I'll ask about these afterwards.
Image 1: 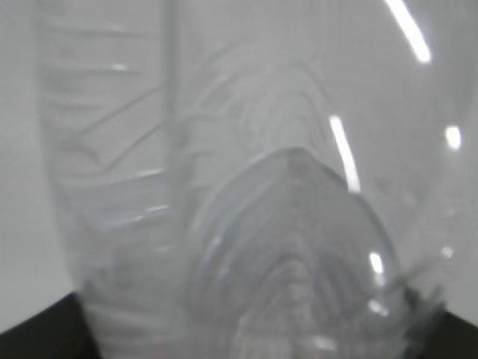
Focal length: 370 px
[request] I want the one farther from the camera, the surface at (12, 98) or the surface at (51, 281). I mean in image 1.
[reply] The farther one is the surface at (51, 281).
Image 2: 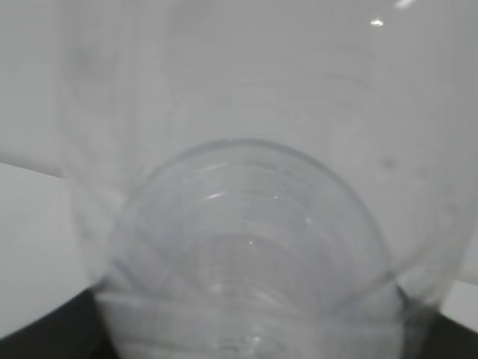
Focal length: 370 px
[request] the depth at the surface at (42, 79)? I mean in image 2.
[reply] Somewhere near 424 millimetres.
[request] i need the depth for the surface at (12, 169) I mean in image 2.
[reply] Estimated at 517 millimetres.
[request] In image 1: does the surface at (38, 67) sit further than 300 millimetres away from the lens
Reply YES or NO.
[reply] YES
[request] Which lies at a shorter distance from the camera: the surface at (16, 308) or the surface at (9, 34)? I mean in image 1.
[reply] The surface at (9, 34).
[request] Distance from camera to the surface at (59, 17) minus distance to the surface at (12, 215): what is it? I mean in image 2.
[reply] Just about -60 millimetres.
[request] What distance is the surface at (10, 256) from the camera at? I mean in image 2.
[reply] Depth: 380 millimetres.
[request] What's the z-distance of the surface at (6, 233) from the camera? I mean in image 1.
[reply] That's 351 millimetres.
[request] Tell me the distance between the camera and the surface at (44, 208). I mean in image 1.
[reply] That's 388 millimetres.
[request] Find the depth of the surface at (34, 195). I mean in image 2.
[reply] The camera is 471 millimetres from the surface at (34, 195).
